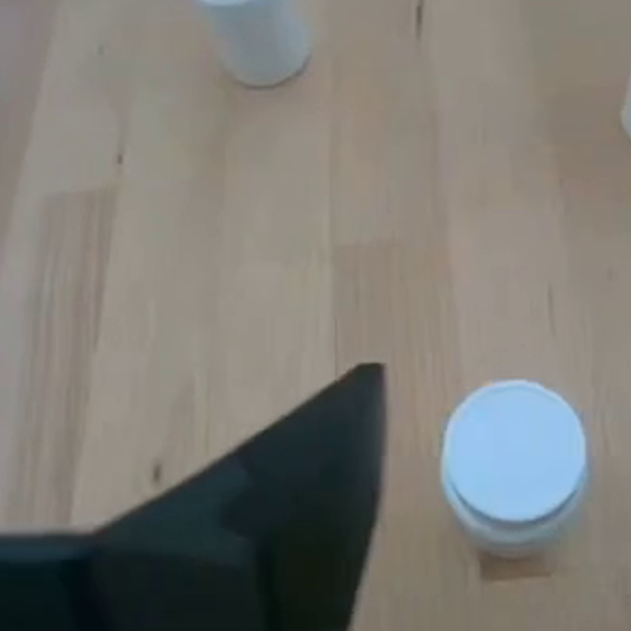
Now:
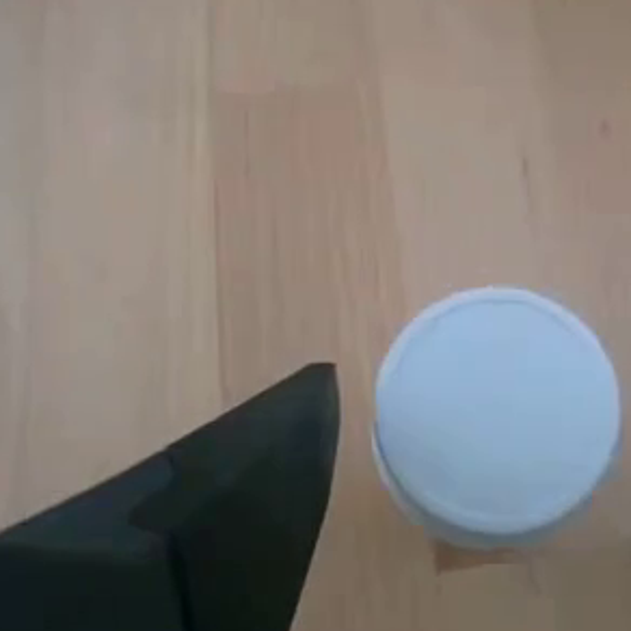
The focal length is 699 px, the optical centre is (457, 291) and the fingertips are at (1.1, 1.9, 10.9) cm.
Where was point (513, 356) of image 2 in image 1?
[522, 422]
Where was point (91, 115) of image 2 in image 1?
[252, 261]
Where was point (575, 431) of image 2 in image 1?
[559, 463]
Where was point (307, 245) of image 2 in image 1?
[396, 353]
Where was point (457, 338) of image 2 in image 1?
[486, 410]
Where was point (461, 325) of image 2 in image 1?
[493, 404]
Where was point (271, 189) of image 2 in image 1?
[372, 312]
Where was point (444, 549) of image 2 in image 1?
[486, 559]
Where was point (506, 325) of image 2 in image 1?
[519, 404]
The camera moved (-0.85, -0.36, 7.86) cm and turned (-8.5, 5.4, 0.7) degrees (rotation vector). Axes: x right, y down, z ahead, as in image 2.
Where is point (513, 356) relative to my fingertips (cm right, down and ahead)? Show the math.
Match in image 1: (522, 422)
Lens distortion: small
With the camera's turn undone = (522, 422) rotated by (8.5, -5.4, -0.7) degrees = (456, 316)
Disparity in x = 456 − 513 = -57 px
Pixels from centre = 456 − 457 = -1 px
Depth = (focal length × move right − pixels from centre × move ahead) ÷ disparity = (699 × (-0.85) − (-1) × 7.86) ÷ (-57) = (-594.15 − (-7.86)) ÷ (-57) = -586.29 ÷ (-57) = 10.3 cm
Right of the camera = (x − centre x) × depth ÷ focal length = (513 − 457) × 10.3 ÷ 699 = 0.8 cm
Down from the camera = (y − centre y) × depth ÷ focal length = (356 − 291) × 10.3 ÷ 699 = 1.0 cm
Offset = (right, down, depth) − fingertips = (0.8, 1.0, 10.3) − (1.1, 1.9, 10.9) = (-0.3, -0.9, -0.6) cm
Between the fingers? maybe
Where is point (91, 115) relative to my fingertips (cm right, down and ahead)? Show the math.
Match in image 1: (252, 261)
Lens distortion: small
With the camera's turn undone = (252, 261) rotated by (8.5, -5.4, -0.7) degrees = (173, 156)
Disparity in x = 173 − 91 = 82 px
Pixels from centre = 173 − 457 = -284 px
Depth = (focal length × move right − pixels from centre × move ahead) ÷ disparity = (699 × (-0.85) − (-284) × 7.86) ÷ 82 = (-594.15 − (-2232.24)) ÷ 82 = 1638.09 ÷ 82 = 20.0 cm
Right of the camera = (x − centre x) × depth ÷ focal length = (91 − 457) × 20.0 ÷ 699 = -10.5 cm
Down from the camera = (y − centre y) × depth ÷ focal length = (115 − 291) × 20.0 ÷ 699 = -5.0 cm
Offset = (right, down, depth) − fingertips = (-10.5, -5.0, 20.0) − (1.1, 1.9, 10.9) = (-11.6, -6.9, 9.1) cm
Between the fingers? no
